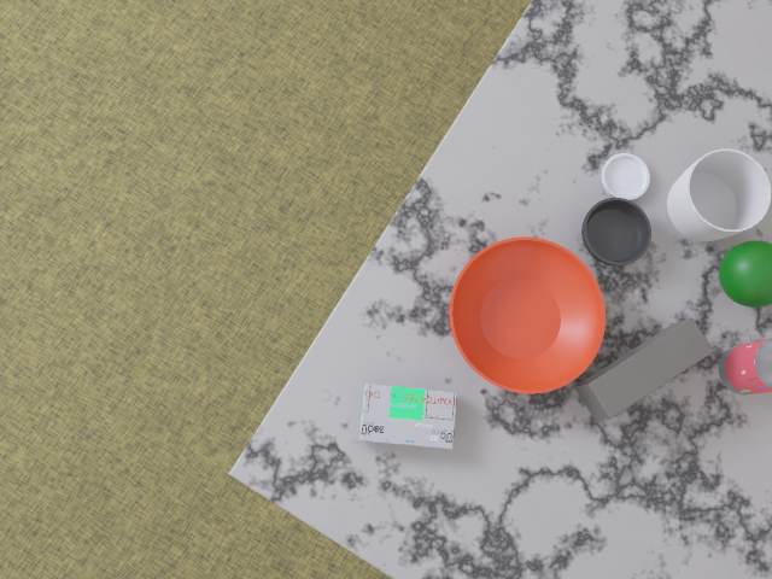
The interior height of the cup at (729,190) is 60 mm.
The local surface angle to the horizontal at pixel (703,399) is 0 deg.
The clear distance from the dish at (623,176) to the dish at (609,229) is 7 mm.
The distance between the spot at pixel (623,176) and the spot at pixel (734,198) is 119 mm.
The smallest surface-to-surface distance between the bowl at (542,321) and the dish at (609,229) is 24 mm.
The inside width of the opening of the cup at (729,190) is 80 mm.
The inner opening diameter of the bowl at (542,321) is 147 mm.
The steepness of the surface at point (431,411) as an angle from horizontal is 0 deg.
